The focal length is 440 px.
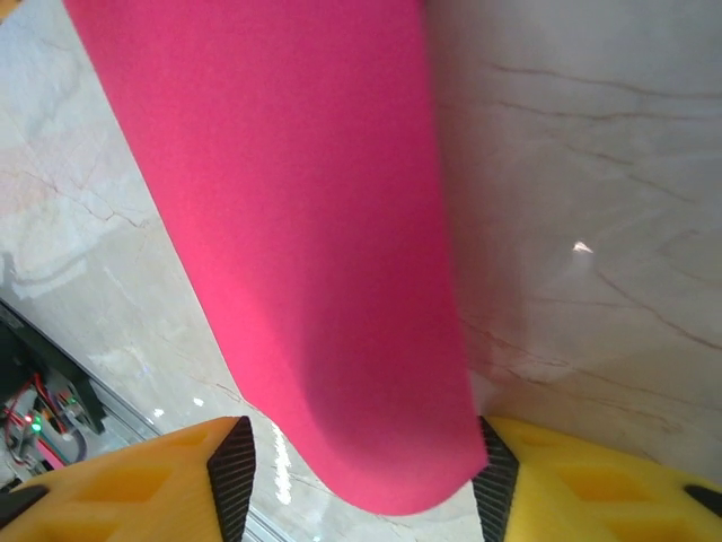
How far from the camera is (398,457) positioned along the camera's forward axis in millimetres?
103

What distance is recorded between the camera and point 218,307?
0.126m

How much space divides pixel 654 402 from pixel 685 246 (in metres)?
0.027

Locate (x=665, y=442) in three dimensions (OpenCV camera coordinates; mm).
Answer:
(49, 27, 70)

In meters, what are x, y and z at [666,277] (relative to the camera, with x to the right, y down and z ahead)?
(0.041, 0.001, 0.058)

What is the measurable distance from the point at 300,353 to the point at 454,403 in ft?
0.125

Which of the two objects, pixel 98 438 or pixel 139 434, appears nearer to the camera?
pixel 139 434

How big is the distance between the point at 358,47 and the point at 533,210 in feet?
0.113

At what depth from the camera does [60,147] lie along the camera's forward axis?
0.146 m

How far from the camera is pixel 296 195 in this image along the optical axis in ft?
0.273

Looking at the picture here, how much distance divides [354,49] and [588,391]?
6.6 cm

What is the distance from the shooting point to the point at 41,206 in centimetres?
18.5

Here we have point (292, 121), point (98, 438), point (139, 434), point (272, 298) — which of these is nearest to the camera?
point (292, 121)

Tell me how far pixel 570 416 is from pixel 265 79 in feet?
0.259

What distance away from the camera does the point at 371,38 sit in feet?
0.205

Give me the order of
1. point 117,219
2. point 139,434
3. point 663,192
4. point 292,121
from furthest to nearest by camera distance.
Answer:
point 139,434, point 117,219, point 292,121, point 663,192

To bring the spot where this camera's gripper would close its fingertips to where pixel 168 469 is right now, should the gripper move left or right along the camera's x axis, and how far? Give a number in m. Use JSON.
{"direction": "left", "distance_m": 0.031}

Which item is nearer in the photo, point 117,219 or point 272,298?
point 272,298

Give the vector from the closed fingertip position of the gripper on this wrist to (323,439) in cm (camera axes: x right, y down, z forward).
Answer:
(-1.0, 1.1, 2.8)

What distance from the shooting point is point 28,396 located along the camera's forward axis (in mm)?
348

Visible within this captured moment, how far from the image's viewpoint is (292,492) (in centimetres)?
17.8

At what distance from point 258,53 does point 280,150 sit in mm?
16

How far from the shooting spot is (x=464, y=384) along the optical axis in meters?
0.088

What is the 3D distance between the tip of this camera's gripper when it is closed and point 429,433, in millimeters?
15

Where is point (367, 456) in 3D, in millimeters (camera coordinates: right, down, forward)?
(3, 46, 110)

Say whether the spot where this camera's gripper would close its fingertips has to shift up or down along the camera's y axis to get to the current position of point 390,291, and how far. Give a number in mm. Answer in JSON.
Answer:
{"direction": "up", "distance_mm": 31}

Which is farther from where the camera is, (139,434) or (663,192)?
(139,434)
